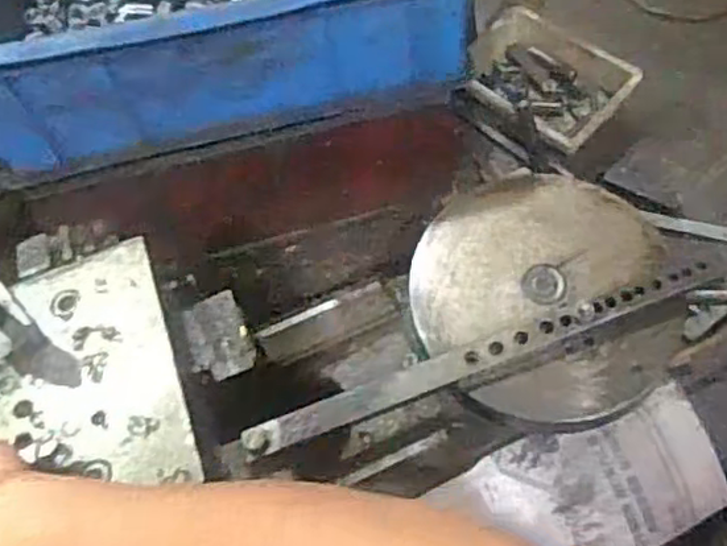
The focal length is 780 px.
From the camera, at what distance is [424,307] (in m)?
0.569

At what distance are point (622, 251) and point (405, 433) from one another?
0.662 ft

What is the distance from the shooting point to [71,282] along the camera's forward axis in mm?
560

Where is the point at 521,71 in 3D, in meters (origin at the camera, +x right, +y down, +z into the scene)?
(0.176, -0.221, 0.823)

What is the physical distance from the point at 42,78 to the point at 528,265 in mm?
375

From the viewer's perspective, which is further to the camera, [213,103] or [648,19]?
[648,19]

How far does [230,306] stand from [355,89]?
20.3 centimetres

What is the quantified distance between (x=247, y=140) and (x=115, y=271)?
174 mm

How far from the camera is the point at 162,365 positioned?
517mm

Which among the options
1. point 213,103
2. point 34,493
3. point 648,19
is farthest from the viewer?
point 648,19

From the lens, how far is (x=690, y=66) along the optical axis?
6.299 ft

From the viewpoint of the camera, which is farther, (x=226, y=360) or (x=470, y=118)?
(x=470, y=118)

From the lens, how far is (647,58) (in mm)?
1977

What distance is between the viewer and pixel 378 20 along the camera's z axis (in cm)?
58.1

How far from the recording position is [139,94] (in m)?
0.597

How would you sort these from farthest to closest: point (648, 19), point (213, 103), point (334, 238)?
point (648, 19)
point (334, 238)
point (213, 103)

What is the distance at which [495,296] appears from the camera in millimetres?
567

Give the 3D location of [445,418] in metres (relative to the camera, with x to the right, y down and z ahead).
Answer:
(0.060, 0.099, 0.575)

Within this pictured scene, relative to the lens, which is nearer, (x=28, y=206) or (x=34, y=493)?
(x=34, y=493)

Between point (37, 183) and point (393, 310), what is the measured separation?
0.310 meters

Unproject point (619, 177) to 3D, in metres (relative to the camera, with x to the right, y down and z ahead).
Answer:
(0.260, -0.096, 0.762)

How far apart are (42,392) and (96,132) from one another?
0.204 m

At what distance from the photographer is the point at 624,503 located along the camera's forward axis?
0.614 m
